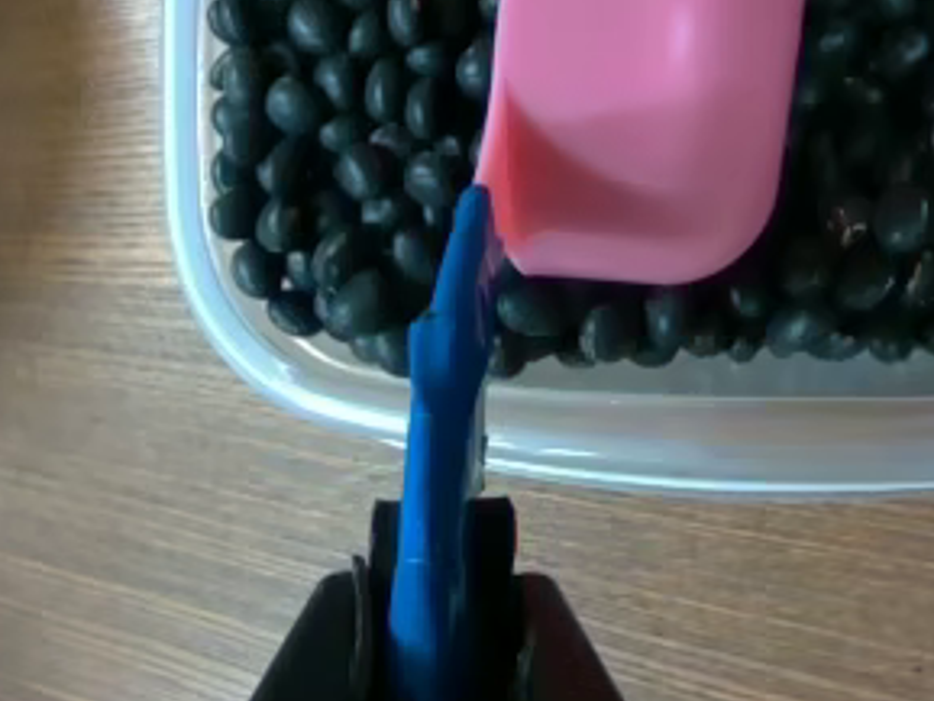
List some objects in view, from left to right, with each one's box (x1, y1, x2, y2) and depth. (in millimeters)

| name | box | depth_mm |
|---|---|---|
| black bean | [265, 291, 320, 336] | 171 |
| black bean | [336, 142, 398, 204] | 165 |
| black bean | [404, 78, 443, 139] | 162 |
| black bean | [494, 281, 569, 339] | 163 |

